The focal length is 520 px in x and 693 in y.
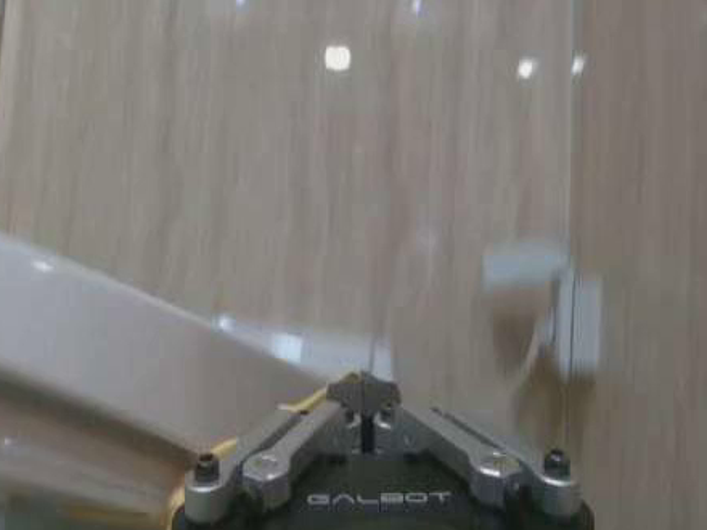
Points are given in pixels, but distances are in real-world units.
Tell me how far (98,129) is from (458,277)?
0.64 metres

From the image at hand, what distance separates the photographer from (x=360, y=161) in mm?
852

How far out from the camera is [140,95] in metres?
0.89

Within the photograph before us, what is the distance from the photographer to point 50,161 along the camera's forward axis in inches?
34.96

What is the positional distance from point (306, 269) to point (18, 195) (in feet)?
1.69

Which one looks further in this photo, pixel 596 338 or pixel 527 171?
pixel 527 171

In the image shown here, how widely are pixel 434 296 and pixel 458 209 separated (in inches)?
4.42

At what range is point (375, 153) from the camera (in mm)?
852

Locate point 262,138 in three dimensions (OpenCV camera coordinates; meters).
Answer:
(-0.150, -0.158, 0.865)

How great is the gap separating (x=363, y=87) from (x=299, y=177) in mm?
156

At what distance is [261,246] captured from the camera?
2.786 ft

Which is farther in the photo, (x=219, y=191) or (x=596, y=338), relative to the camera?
(x=219, y=191)

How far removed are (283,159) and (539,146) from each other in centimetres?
41.4

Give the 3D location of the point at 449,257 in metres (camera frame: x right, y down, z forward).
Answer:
(0.154, -0.008, 0.832)

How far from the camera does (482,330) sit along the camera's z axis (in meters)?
0.81

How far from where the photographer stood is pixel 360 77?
865 mm

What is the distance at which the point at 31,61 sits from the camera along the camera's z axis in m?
0.91

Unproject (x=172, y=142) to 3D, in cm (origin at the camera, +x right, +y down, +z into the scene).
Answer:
(-30.6, -15.6, 87.4)

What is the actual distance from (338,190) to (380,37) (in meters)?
0.21

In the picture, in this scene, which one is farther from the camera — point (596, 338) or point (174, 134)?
point (174, 134)

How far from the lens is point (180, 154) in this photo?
0.87m
